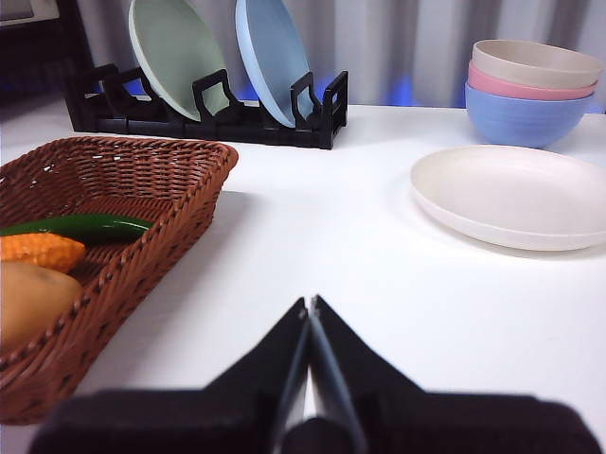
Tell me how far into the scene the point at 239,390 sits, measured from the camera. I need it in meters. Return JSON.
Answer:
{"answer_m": 0.08}
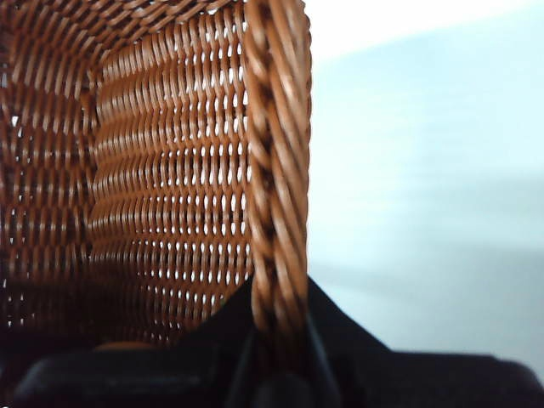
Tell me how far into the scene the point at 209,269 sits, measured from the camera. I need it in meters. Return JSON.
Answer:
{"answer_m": 0.18}
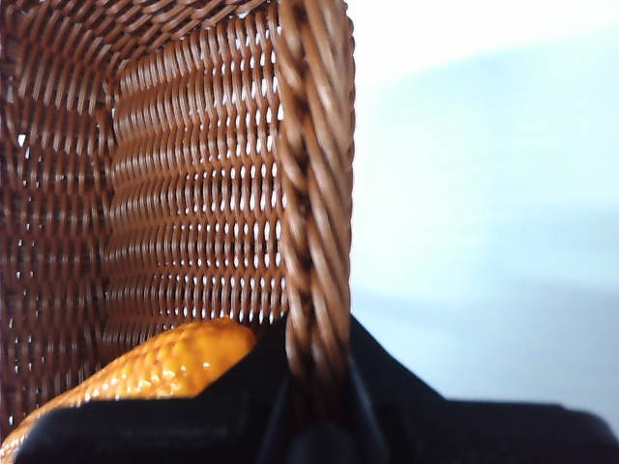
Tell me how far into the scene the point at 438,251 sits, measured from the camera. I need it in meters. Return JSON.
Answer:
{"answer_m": 0.28}
